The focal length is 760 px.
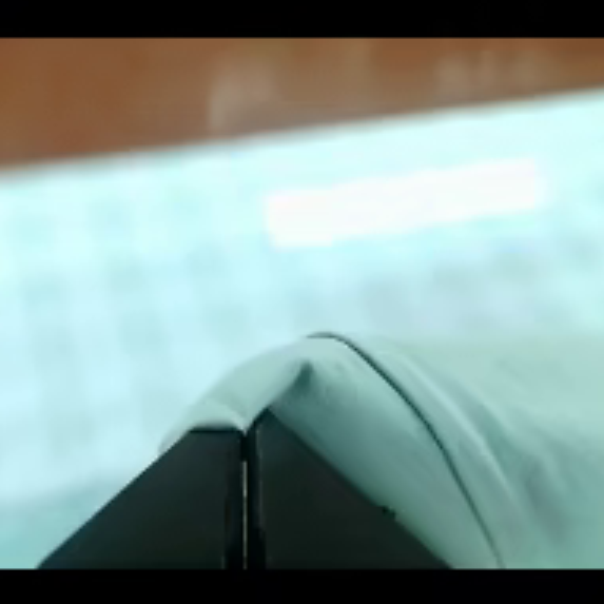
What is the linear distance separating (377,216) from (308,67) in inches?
8.68

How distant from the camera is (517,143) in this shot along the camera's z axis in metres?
0.87

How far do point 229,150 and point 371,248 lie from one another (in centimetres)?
18.4

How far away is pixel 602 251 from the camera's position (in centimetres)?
79.4

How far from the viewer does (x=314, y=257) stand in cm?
74.4

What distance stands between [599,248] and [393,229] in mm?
212

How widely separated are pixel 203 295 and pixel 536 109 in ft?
1.53

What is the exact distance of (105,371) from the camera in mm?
636

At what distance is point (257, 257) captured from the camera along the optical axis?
735 mm

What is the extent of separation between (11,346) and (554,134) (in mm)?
632

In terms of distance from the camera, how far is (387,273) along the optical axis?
741 millimetres

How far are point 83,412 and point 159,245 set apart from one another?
192 mm

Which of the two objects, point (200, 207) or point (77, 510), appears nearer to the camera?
point (77, 510)

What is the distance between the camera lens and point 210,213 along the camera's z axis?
756 millimetres

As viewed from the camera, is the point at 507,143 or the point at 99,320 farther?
the point at 507,143

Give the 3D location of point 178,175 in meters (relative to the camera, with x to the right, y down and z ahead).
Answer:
(-0.125, -0.128, 0.767)

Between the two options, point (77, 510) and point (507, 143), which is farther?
point (507, 143)

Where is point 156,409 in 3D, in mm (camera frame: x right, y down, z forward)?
(-120, 89, 621)

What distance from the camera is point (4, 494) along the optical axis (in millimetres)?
562

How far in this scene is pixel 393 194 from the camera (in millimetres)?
800

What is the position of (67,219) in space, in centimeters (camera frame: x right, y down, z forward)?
(-22.3, -7.9, 71.6)
